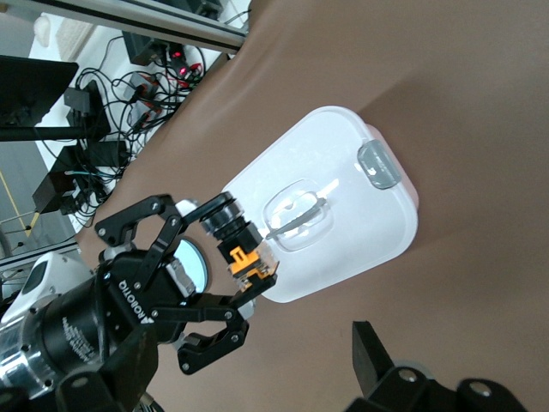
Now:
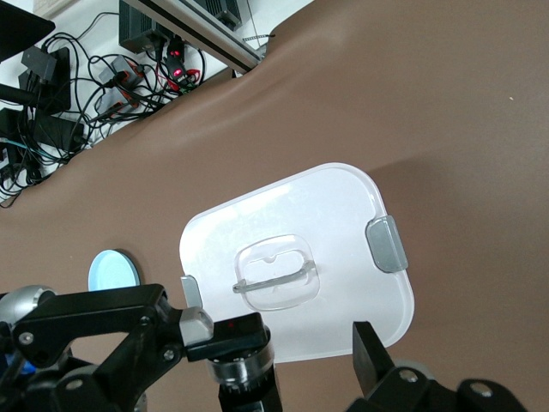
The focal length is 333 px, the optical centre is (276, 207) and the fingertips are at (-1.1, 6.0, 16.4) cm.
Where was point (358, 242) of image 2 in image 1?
[355, 170]
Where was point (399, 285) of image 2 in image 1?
[397, 198]
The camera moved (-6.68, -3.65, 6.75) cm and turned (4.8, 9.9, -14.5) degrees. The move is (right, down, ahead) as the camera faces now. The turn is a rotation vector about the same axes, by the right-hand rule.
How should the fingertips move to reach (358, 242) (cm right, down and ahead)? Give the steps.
In image 1: (355, 170)
Lens distortion: small
Corrected for the turn = (355, 170) rotated by (-4.8, -9.9, 14.5) degrees = (299, 212)
Shift in x = 299 - 358 = -59 px
Pixels from centre = 299 - 276 = 23 px
Depth = (focal length · move right - pixels from centre · move ahead) / shift = (333 · (-6.68) - 23 · 6.75) / (-59) = (-2224.44 - 155.25) / (-59) = -2379.69 / (-59) = 40.3 cm
Right of the camera = (x - centre x) · depth / focal length = (358 - 276) · 40.3 / 333 = 9.9 cm
Down from the camera = (y - centre y) · depth / focal length = (242 - 207) · 40.3 / 333 = 4.2 cm
Offset = (right, down, depth) - fingertips = (9.9, 4.2, 40.3) - (-1.1, 6.0, 16.4) = (11.0, -1.8, 23.9) cm
Between the fingers? no
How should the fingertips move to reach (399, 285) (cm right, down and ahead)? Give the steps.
In image 1: (397, 198)
Lens distortion: small
Corrected for the turn = (397, 198) rotated by (-4.8, -9.9, 14.5) degrees = (331, 248)
Shift in x = 331 - 399 = -68 px
Pixels from centre = 331 - 276 = 55 px
Depth = (focal length · move right - pixels from centre · move ahead) / shift = (333 · (-6.68) - 55 · 6.75) / (-68) = (-2224.44 - 371.25) / (-68) = -2595.69 / (-68) = 38.2 cm
Right of the camera = (x - centre x) · depth / focal length = (399 - 276) · 38.2 / 333 = 14.1 cm
Down from the camera = (y - centre y) · depth / focal length = (285 - 207) · 38.2 / 333 = 8.9 cm
Offset = (right, down, depth) - fingertips = (14.1, 8.9, 38.2) - (-1.1, 6.0, 16.4) = (15.2, 2.9, 21.8) cm
Between the fingers? no
